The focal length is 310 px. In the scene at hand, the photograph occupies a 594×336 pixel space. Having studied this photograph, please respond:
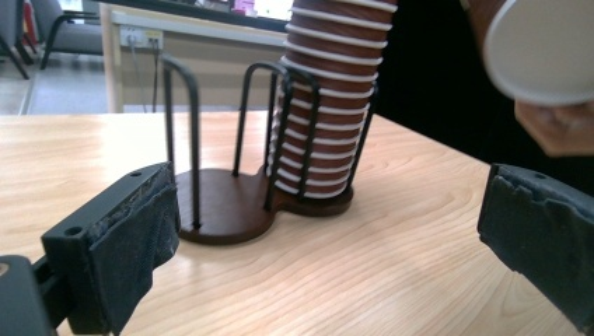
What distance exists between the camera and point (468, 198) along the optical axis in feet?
1.31

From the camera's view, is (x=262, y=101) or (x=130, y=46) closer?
(x=130, y=46)

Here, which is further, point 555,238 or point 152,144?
point 152,144

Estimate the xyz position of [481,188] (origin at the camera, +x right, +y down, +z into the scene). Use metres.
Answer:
(0.269, 0.029, 0.441)

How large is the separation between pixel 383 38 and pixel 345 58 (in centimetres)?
4.2

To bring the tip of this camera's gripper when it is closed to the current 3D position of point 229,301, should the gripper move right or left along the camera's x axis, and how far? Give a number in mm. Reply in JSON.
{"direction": "left", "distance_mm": 53}

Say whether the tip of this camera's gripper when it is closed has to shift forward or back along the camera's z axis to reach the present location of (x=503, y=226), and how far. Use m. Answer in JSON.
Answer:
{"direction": "back", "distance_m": 0.032}

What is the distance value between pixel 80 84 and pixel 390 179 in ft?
9.90

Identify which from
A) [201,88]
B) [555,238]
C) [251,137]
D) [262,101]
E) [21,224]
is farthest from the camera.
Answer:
[262,101]

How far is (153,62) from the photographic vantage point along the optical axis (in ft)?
4.53

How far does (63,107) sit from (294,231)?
2.46m

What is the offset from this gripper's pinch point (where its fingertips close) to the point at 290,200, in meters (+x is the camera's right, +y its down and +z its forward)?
(-0.016, 0.024, 0.178)

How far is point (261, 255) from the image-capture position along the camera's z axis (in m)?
0.24

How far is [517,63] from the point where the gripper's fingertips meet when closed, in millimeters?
111

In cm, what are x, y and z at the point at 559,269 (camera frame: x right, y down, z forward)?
(5.9, 2.3, 6.8)

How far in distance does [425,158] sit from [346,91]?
0.32 metres

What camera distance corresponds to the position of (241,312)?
188 mm

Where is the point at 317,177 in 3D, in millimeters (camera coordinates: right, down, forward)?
(19, 8, 286)

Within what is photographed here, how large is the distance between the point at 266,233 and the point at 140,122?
285mm

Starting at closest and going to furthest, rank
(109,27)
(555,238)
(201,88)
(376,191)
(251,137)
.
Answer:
(555,238) < (376,191) < (251,137) < (109,27) < (201,88)

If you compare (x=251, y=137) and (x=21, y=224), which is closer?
(x=21, y=224)

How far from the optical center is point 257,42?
1.61 metres

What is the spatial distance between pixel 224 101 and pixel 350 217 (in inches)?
59.47

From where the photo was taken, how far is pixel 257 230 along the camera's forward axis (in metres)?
0.25

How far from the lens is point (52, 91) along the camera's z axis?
228.9 centimetres

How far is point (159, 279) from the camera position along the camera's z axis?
0.20 metres

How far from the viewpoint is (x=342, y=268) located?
240 millimetres
